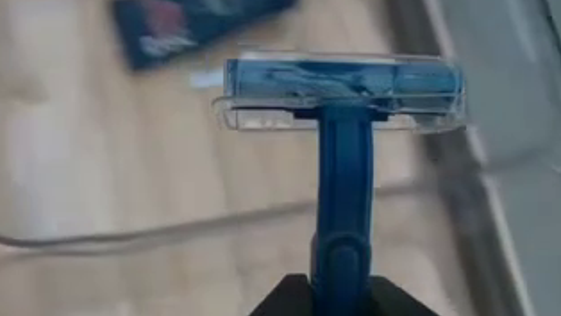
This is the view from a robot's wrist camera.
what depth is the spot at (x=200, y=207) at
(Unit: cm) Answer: approximately 30.5 cm
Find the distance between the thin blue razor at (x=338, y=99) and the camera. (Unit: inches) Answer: approximately 3.8 in
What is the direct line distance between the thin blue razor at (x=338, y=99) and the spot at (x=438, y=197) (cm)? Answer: approximately 26.3 cm
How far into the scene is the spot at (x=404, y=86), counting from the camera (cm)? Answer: approximately 9.8 cm
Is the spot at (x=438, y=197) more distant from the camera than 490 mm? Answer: no
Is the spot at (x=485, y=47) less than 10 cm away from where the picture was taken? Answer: no
